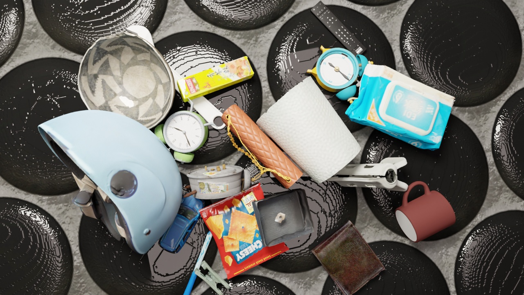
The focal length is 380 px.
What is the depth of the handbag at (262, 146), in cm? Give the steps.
Endpoints: (225, 109), (295, 181)
True size ≈ 18.6 cm
Apparent size = √((295 − 225)² + (181 − 109)²) = 100 px
Depth = focal length × true size ÷ apparent size = 380 × 18.6 ÷ 100 = 70.7 cm
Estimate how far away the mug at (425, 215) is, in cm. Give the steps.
Endpoints: (409, 184), (434, 233)
True size ≈ 10.8 cm
Apparent size = √((434 − 409)² + (233 − 184)²) = 55 px
Depth = focal length × true size ÷ apparent size = 380 × 10.8 ÷ 55 = 74.6 cm
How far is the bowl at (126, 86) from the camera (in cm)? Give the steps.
Endpoints: (77, 82), (174, 82)
True size ≈ 18.1 cm
Apparent size = 174 − 77 = 97 px
Depth = focal length × true size ÷ apparent size = 380 × 18.1 ÷ 97 = 70.9 cm
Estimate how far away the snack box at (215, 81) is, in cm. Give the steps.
Endpoints: (179, 91), (251, 66)
True size ≈ 14.9 cm
Apparent size = √((251 − 179)² + (91 − 66)²) = 76 px
Depth = focal length × true size ÷ apparent size = 380 × 14.9 ÷ 76 = 74.5 cm
